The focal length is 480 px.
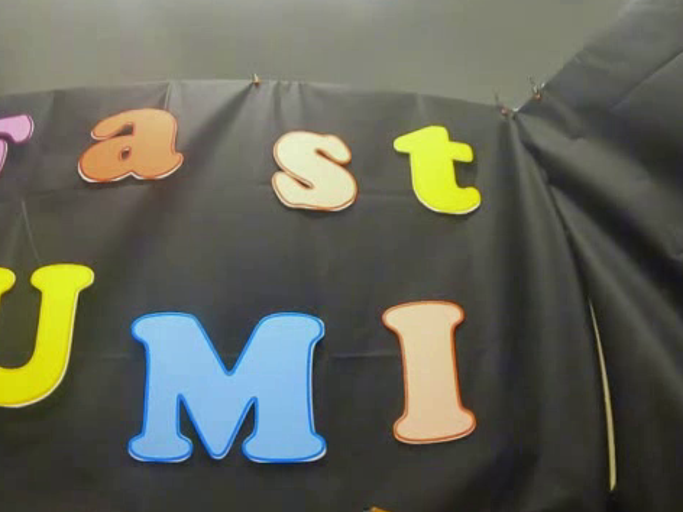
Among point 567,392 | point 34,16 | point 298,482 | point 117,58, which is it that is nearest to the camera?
point 298,482

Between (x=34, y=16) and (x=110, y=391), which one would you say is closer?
(x=110, y=391)

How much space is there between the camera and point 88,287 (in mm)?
733

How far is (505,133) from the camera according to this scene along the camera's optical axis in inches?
46.87

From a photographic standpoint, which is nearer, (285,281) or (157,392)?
(157,392)

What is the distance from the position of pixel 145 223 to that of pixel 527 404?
836 mm

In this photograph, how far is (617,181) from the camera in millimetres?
876

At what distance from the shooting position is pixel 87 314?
70.7 centimetres

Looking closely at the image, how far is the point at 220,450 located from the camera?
64.1 cm

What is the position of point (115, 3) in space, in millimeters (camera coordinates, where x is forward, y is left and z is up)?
(1792, 1000, 1508)

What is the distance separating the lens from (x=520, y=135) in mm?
1178

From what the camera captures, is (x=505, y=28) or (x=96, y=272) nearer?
(x=96, y=272)

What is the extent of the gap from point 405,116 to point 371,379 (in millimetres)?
762

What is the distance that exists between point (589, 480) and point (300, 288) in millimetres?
731

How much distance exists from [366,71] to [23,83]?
6.366 ft

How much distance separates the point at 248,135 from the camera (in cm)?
99.4

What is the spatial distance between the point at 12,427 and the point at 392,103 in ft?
3.928

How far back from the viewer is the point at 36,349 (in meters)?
0.654

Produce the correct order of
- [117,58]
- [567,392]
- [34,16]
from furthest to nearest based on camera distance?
[117,58]
[34,16]
[567,392]

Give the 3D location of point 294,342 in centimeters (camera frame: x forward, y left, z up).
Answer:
(76.1, 7.8, -16.4)

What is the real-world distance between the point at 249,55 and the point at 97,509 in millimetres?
2422

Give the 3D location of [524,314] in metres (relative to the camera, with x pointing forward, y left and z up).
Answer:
(0.901, -0.384, -0.121)

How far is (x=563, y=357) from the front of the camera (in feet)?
2.776
